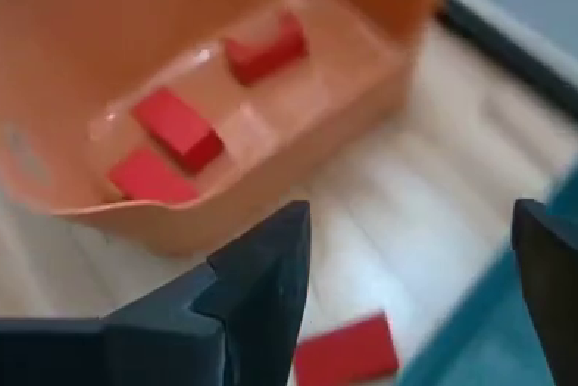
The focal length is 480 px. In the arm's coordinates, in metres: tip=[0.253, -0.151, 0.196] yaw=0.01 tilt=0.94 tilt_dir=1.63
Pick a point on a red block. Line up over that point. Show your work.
Red block: pixel (175, 125)
Going straight down, the gripper lands at: (406, 362)
Error right in the image ~ -0.153 m
Error up in the image ~ 0.147 m
Image right, in the arm's axes = (cos(yaw), sin(yaw)) = (cos(0.01), sin(0.01)) = (1.000, 0.010)
Image up, in the arm's axes = (-sin(yaw), cos(yaw)) = (-0.010, 1.000)
Move = error right * image right + error up * image up = -0.153 * (1.000, 0.010) + 0.147 * (-0.010, 1.000) = (-0.154, 0.145) m
Target = tip + move = (0.253, -0.151) + (-0.154, 0.145) = (0.099, -0.006) m
Distance to move = sqrt((-0.154)**2 + 0.145**2) = 0.212 m
Lined up to begin with (within 0.02 m)? 0.212 >= 0.02, so no
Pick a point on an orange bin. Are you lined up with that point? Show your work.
Orange bin: pixel (103, 28)
Going straight down, the gripper lands at: (406, 362)
Error right in the image ~ -0.212 m
Error up in the image ~ 0.218 m
Image right, in the arm's axes = (cos(yaw), sin(yaw)) = (cos(0.01), sin(0.01)) = (1.000, 0.010)
Image up, in the arm's axes = (-sin(yaw), cos(yaw)) = (-0.010, 1.000)
Move = error right * image right + error up * image up = -0.212 * (1.000, 0.010) + 0.218 * (-0.010, 1.000) = (-0.214, 0.216) m
Target = tip + move = (0.253, -0.151) + (-0.214, 0.216) = (0.039, 0.065) m
Distance to move = sqrt((-0.214)**2 + 0.216**2) = 0.304 m
Lined up (within 0.02 m)? 0.304 >= 0.02, so no
